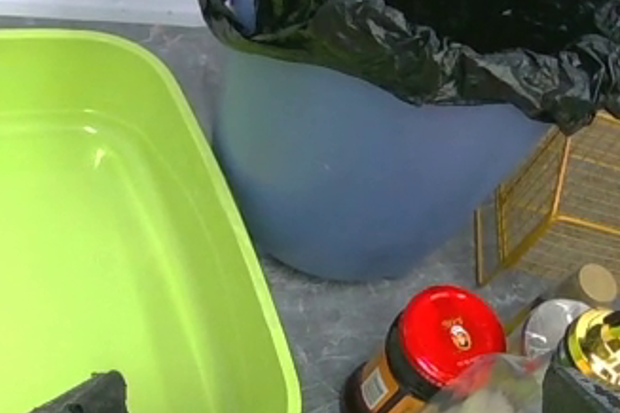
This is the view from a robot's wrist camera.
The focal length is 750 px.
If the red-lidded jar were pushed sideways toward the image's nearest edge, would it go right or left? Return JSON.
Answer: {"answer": "right"}
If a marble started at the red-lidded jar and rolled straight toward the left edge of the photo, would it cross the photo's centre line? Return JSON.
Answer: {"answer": "yes"}
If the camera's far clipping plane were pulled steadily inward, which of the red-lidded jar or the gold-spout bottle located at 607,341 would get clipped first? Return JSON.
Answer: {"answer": "the red-lidded jar"}
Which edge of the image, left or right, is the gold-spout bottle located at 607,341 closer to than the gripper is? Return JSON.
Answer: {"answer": "right"}
